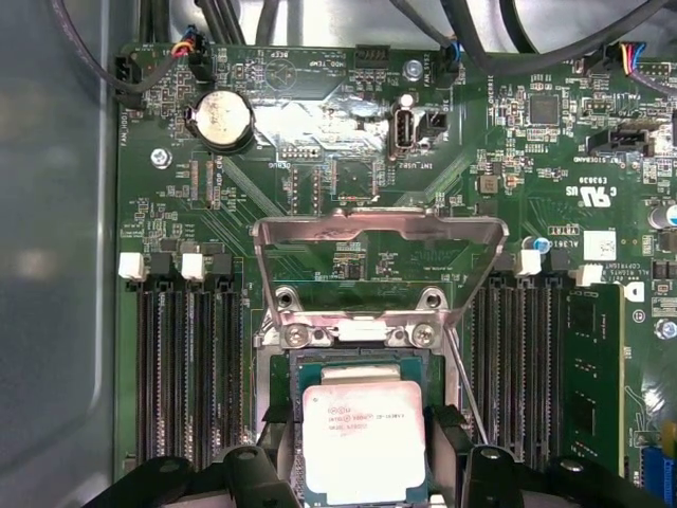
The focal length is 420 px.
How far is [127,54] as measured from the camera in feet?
0.511

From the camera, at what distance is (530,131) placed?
0.163 meters

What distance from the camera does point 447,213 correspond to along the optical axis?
161mm

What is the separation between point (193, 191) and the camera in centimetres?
15.7

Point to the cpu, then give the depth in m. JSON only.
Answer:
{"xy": [364, 443], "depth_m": 0.147}

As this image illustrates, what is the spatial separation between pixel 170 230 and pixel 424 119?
0.340 feet

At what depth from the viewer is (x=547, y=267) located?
146mm

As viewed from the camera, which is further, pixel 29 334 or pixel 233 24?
pixel 233 24

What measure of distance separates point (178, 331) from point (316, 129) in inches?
3.61

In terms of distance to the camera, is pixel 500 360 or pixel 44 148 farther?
pixel 500 360

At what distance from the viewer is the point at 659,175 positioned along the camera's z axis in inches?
6.50

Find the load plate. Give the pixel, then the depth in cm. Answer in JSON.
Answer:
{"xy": [381, 228], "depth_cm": 16.0}

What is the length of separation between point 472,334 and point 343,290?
0.171 ft

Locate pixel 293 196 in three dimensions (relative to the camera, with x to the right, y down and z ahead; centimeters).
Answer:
(-1.7, -2.4, 15.9)

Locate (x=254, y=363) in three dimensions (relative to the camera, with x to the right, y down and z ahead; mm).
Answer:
(-31, 39, 156)

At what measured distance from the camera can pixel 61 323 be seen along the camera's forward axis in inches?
5.06

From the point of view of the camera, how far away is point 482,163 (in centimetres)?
16.2

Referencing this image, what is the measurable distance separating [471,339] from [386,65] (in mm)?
110
